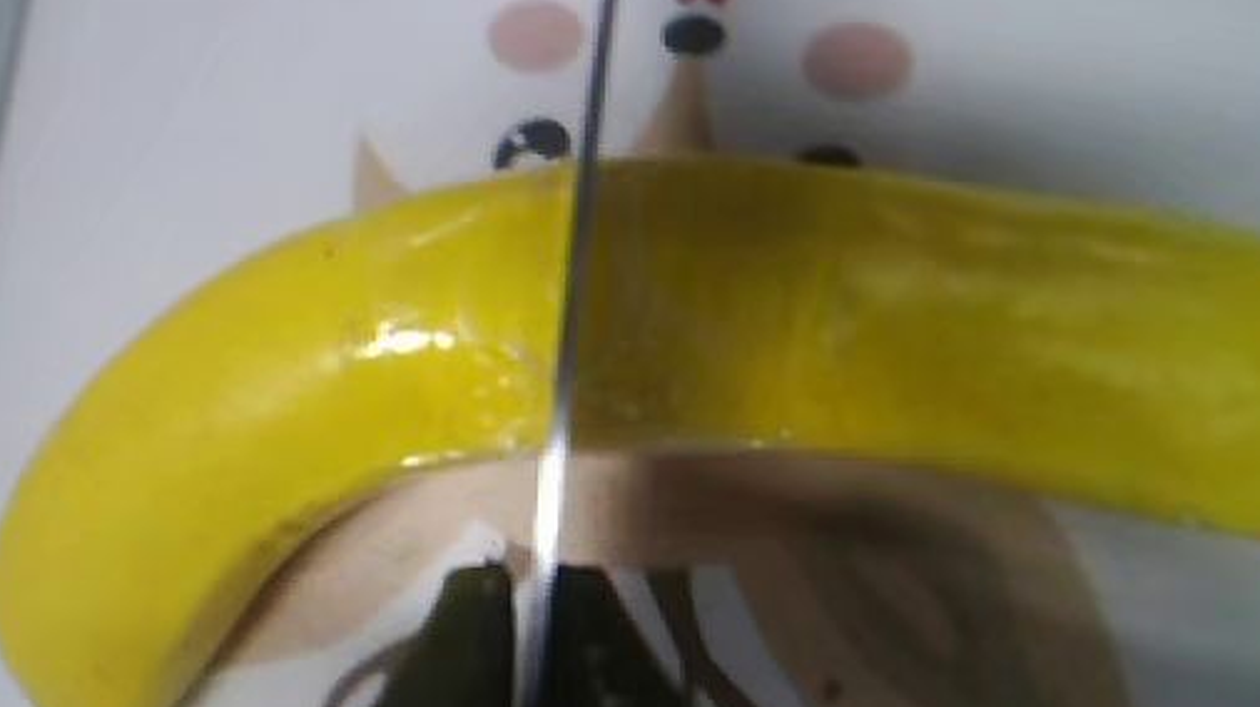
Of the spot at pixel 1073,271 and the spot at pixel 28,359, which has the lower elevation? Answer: The spot at pixel 28,359
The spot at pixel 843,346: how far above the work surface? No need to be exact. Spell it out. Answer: Thirty-four millimetres
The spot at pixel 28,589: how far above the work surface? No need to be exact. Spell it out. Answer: Twenty-nine millimetres
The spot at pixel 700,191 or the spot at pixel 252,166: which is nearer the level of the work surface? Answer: The spot at pixel 252,166
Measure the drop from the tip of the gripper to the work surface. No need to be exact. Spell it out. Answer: Forty-four millimetres
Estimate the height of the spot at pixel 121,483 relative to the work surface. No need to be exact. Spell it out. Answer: Thirty-two millimetres
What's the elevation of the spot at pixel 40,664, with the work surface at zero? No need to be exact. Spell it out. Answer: Twenty-four millimetres
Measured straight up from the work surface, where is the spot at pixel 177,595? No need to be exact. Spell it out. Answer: Twenty-five millimetres
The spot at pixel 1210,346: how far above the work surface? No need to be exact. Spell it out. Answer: Thirty-two millimetres
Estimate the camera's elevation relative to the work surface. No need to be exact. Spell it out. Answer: One hundred sixty-four millimetres
